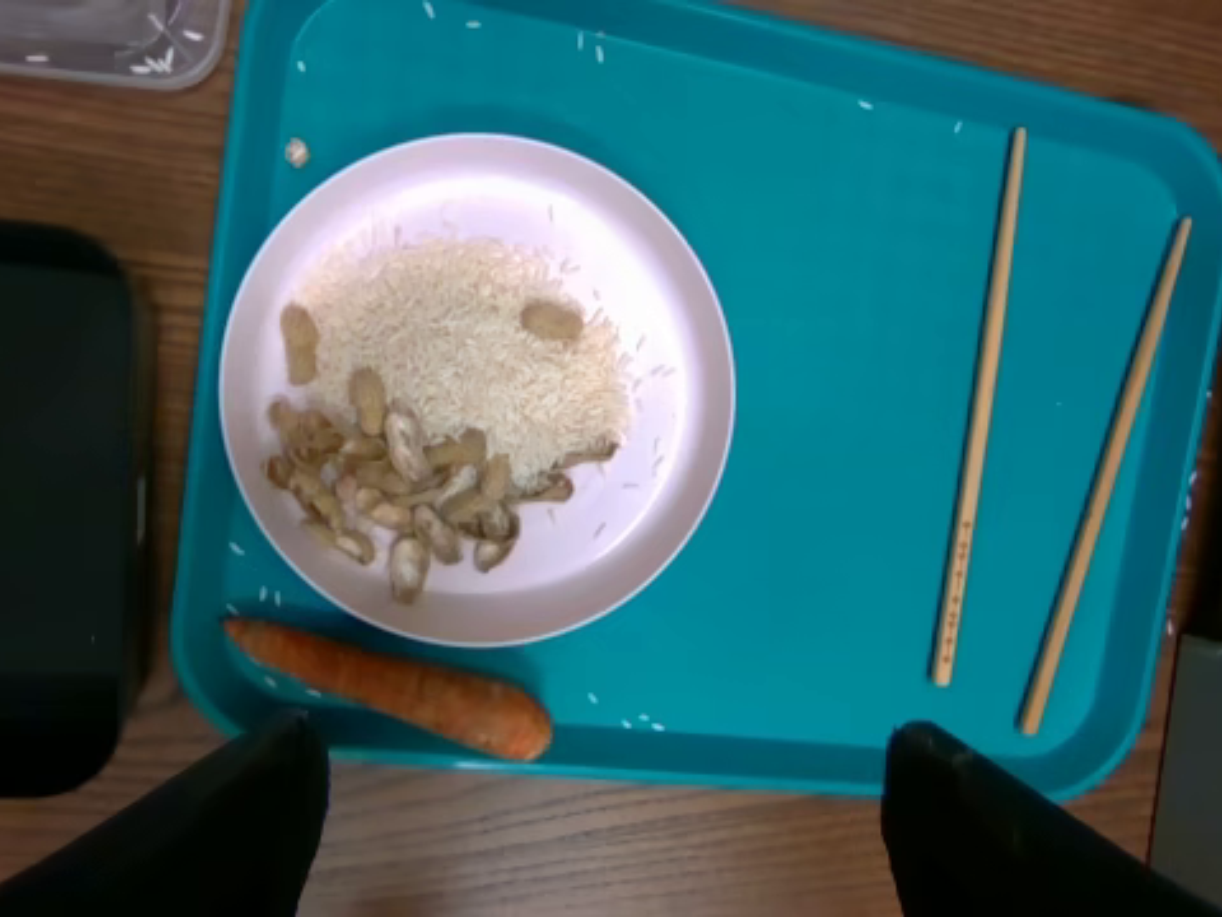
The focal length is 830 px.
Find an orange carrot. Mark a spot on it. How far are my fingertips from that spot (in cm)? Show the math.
Where the fingertips would meet: at (600, 753), depth ≈ 9.5 cm
Orange carrot: at (479, 711), depth ≈ 30.3 cm
Forward = object depth - fingertip depth = 30.3 - 9.5 = 20.8 cm
Right of the fingertips ≈ -4.6 cm
Down from the fingertips ≈ 5.8 cm
Total distance = √(forward² + right² + down²) = √(20.8² + (-4.6)² + 5.8²) = 22.1 cm
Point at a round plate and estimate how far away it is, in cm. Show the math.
Location: (467, 187)
Edge pixels: (220, 390), (731, 390)
Apparent size = 731 - 220 = 511 px
Real size ≈ 18.6 cm
Distance from the camera = focal length · real size / apparent size = 830 · 18.6 / 511 = 30.2 cm
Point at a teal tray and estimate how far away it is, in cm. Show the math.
Location: (813, 141)
Edge pixels: (201, 344), (1193, 454)
Apparent size = √((1193 - 201)² + (454 - 344)²) = 998 px
Real size ≈ 41.1 cm
Distance from the camera = focal length · real size / apparent size = 830 · 41.1 / 998 = 34.2 cm
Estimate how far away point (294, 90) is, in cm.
29.7
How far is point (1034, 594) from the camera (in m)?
0.37
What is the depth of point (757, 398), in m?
0.34
